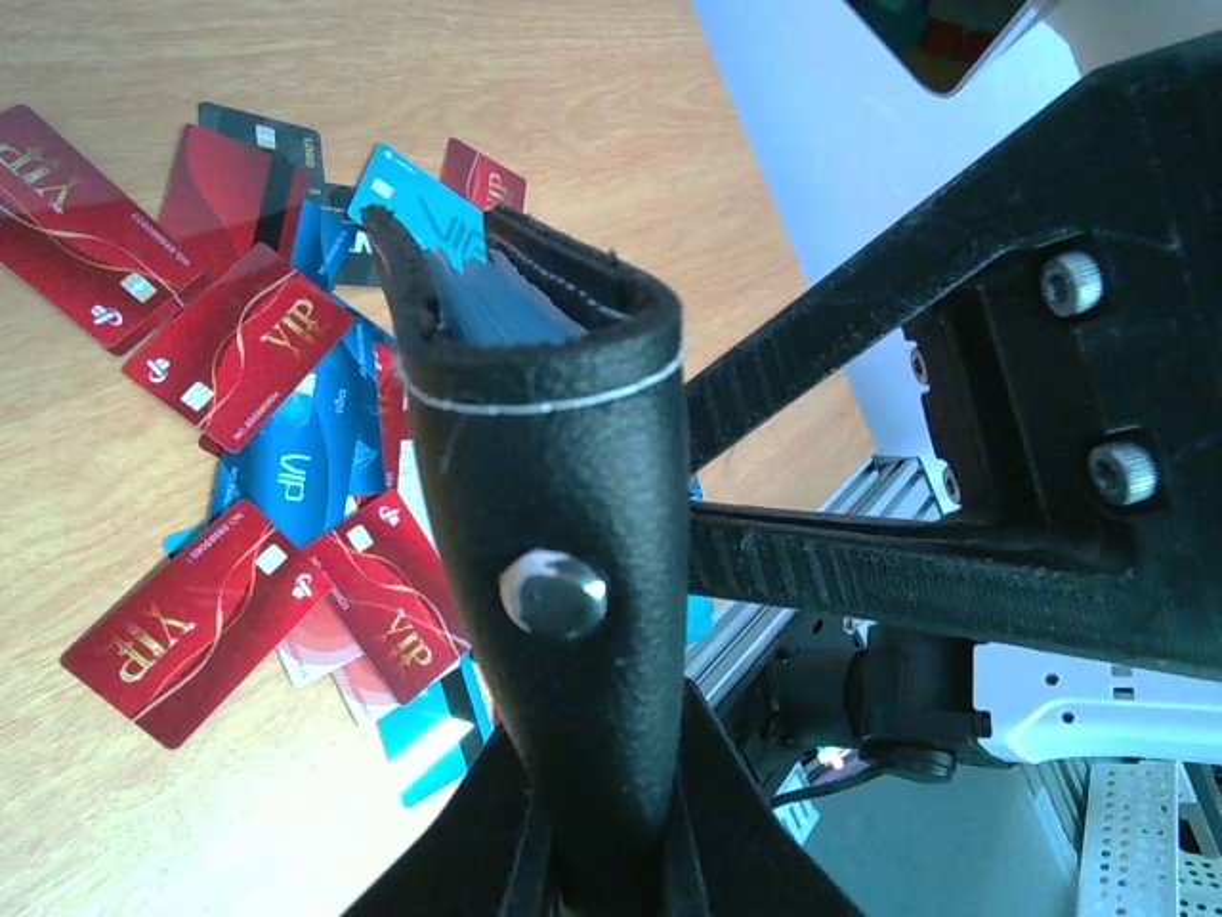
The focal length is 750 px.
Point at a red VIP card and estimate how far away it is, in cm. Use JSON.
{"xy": [249, 342], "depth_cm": 32.3}
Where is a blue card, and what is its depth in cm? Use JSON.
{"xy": [325, 237], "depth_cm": 35.8}
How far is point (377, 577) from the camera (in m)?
0.338
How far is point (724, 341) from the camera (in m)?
0.556
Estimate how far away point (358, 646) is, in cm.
32.9
